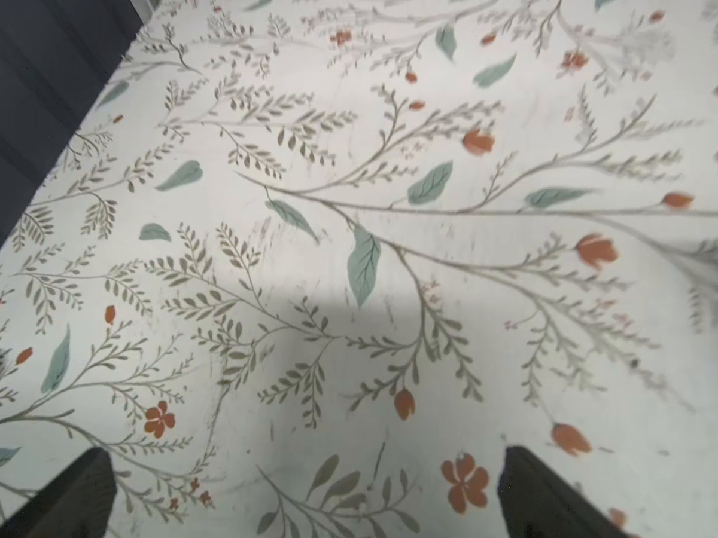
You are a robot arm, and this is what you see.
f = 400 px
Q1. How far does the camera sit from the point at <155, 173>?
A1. approx. 9.9 in

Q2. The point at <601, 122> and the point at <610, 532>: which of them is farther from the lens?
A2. the point at <601, 122>

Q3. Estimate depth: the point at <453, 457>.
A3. approx. 6.5 in

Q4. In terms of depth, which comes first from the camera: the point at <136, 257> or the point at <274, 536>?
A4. the point at <274, 536>

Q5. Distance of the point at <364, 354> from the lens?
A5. approx. 7.2 in

